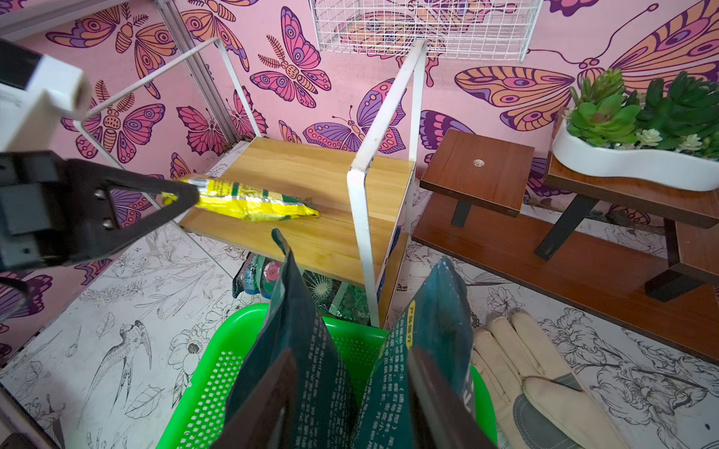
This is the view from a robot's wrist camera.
[INFO] the cream glove up/down from approach axis (gripper frame): 11 inches down
[INFO] the basket @ (x=193, y=429) lateral displacement from the gripper axis: 8 inches left
[INFO] depth at the yellow packet: 10 inches
[INFO] gripper-frame vertical shift to the basket @ (x=193, y=429): 11 inches down
[INFO] gripper advance needed to reach the basket @ (x=193, y=429): 4 inches
[INFO] forward gap from the jaw tips along the gripper's axis to the cream glove: 5 inches
